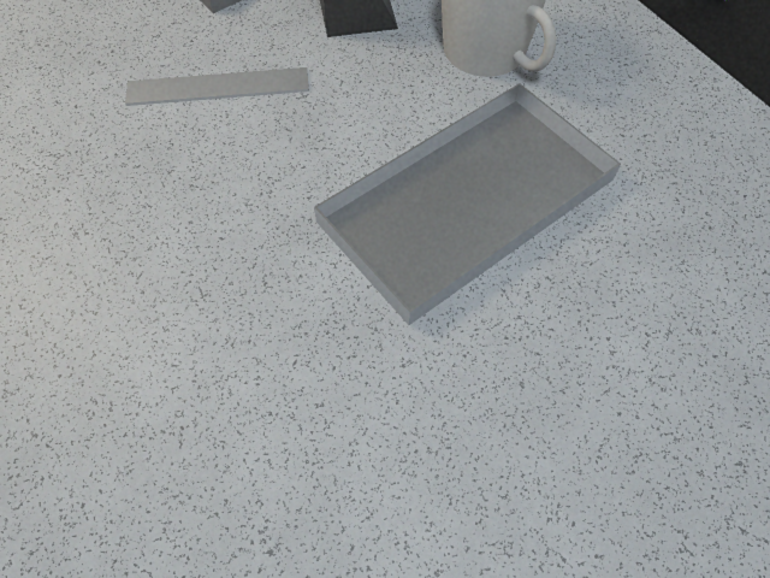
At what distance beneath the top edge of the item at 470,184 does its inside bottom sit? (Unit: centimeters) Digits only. 2
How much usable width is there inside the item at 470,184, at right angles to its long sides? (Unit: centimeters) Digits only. 12
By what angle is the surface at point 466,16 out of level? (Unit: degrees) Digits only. 86
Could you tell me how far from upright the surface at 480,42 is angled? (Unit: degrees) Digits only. 6
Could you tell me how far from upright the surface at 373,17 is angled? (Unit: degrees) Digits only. 0
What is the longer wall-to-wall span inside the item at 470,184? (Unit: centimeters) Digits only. 22
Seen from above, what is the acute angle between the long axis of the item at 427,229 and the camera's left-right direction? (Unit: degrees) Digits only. 38
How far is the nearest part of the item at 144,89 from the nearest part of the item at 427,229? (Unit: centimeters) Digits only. 13
